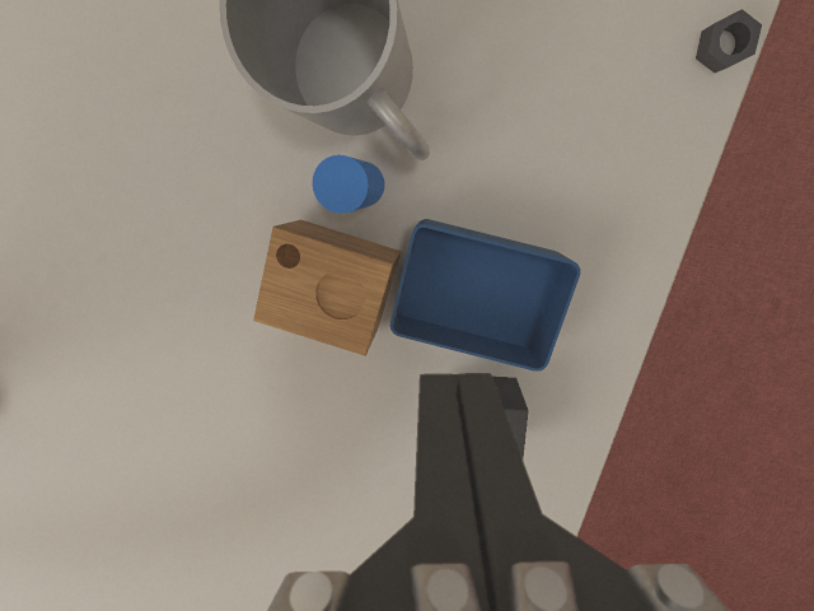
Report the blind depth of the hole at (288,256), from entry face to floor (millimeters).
14
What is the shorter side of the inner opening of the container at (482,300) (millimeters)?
70
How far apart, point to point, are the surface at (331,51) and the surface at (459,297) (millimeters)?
180
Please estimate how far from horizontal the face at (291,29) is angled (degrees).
90
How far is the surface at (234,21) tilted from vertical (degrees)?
0
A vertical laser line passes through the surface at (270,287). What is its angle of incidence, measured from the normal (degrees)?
0
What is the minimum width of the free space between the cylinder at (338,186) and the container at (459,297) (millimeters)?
31
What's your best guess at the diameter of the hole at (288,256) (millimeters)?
15
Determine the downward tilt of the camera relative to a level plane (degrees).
74
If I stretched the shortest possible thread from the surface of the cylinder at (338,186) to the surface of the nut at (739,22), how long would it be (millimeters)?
202
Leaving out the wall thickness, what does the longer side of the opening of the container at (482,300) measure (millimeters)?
100
